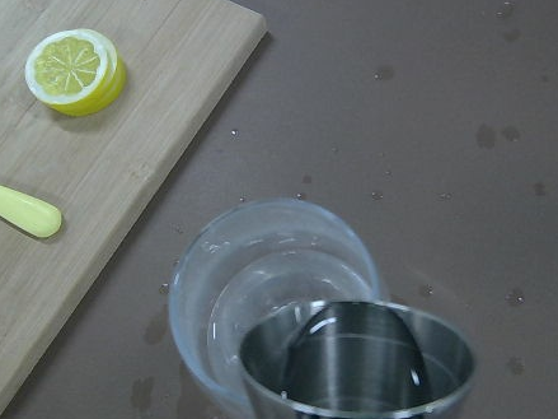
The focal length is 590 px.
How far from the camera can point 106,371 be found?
36.8 centimetres

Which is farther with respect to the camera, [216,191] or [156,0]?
[156,0]

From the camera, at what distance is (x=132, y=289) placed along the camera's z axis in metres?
0.385

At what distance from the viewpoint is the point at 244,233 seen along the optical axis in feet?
0.617

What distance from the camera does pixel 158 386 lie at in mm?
361

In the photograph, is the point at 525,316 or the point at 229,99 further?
the point at 229,99

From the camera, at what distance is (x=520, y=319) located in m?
0.348

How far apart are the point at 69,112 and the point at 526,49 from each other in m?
0.320

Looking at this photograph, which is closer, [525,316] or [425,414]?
[425,414]

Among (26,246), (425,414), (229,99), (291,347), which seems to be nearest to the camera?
(425,414)

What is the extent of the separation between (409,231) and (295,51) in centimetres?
15.8

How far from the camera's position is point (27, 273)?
0.380 meters

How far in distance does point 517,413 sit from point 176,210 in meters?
0.247

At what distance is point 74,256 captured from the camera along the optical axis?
381 mm

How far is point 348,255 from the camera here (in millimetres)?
185

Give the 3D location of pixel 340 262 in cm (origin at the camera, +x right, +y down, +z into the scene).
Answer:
(2.0, 1.7, 18.9)

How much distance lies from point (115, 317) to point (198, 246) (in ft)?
0.721

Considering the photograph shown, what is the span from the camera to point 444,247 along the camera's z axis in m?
0.370

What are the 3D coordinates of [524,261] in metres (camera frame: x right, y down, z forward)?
(0.152, 0.032, 0.360)

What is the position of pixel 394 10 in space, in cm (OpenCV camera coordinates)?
(8.5, -14.5, 43.8)

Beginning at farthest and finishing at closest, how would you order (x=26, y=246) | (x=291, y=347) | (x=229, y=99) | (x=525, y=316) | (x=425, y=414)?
(x=229, y=99), (x=26, y=246), (x=525, y=316), (x=291, y=347), (x=425, y=414)

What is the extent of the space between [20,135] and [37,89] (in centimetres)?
3.6

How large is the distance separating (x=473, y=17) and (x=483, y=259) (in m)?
0.181
